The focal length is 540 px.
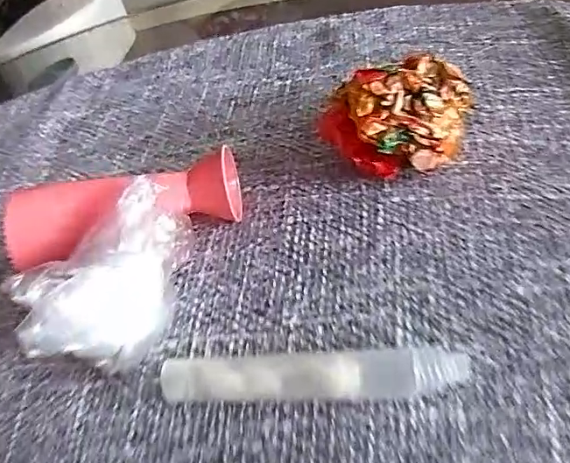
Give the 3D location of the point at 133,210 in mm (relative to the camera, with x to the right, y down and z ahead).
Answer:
(-49, -8, 170)

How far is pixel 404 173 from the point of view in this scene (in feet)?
0.657

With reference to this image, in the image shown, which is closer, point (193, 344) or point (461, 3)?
point (193, 344)

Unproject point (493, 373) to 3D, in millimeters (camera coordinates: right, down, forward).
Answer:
(57, 37, 136)

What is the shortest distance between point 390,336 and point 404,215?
50 millimetres

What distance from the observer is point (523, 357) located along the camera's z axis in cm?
13.7

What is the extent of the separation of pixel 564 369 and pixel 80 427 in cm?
14.8

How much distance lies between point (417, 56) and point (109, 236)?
0.406ft

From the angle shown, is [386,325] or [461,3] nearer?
[386,325]

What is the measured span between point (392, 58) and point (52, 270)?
19.3 centimetres

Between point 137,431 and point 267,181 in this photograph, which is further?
point 267,181

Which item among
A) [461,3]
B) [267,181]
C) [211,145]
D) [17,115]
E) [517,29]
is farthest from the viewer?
[17,115]

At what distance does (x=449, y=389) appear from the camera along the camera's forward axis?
0.136 metres

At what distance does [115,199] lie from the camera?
189mm

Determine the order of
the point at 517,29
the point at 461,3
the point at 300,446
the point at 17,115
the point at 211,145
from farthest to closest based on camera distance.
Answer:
1. the point at 17,115
2. the point at 461,3
3. the point at 517,29
4. the point at 211,145
5. the point at 300,446

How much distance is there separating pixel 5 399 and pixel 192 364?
0.077m

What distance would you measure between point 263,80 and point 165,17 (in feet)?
0.606

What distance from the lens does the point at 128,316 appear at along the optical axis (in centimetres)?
15.0

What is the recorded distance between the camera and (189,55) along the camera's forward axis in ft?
1.037

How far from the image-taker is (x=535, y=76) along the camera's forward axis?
235 mm

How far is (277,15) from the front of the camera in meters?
0.362

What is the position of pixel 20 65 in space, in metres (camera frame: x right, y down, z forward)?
(-0.242, -0.167, 0.444)

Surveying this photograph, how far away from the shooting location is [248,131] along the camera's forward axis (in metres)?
0.244
